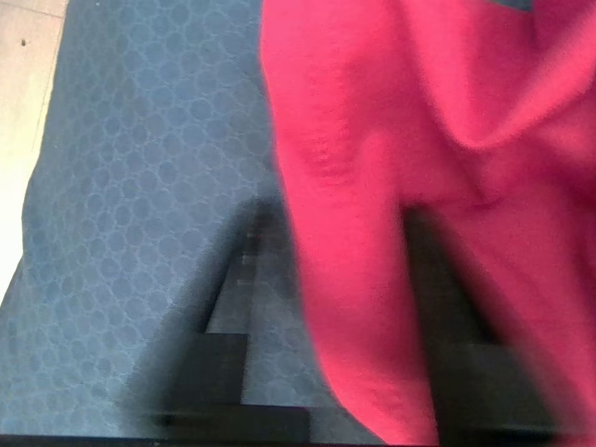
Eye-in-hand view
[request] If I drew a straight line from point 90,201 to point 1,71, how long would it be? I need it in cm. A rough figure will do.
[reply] About 90 centimetres
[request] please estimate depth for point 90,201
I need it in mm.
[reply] About 139 millimetres
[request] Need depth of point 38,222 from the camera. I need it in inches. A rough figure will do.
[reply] About 6 inches
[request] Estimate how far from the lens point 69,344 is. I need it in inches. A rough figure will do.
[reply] About 5 inches
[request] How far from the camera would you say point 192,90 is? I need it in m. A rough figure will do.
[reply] About 0.13 metres
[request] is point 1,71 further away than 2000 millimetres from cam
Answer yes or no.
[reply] No
